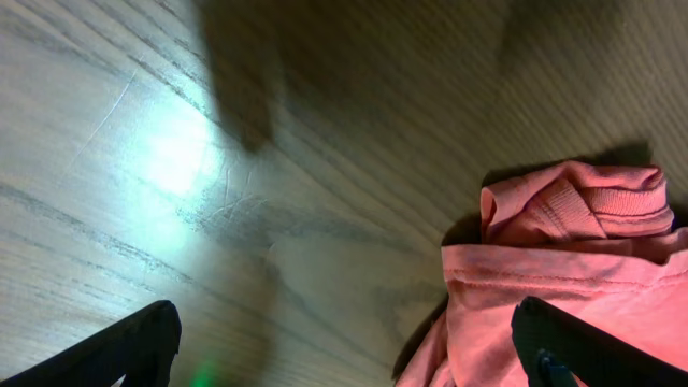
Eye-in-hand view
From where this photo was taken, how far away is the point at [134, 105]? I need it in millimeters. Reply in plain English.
The point at [134, 105] sits about 125 millimetres away.
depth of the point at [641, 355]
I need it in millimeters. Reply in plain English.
It's 63 millimetres away.
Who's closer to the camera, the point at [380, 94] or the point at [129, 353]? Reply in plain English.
The point at [129, 353] sits closer.
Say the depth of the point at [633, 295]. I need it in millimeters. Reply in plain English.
Around 176 millimetres.
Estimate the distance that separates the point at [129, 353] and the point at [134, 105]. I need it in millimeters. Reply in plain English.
Best guess: 88 millimetres.
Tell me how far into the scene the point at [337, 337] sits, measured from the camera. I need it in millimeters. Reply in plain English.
204 millimetres or so.
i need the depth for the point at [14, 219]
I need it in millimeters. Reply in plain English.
I'd estimate 139 millimetres.
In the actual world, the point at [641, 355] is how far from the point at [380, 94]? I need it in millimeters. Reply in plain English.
Around 108 millimetres, point to point.
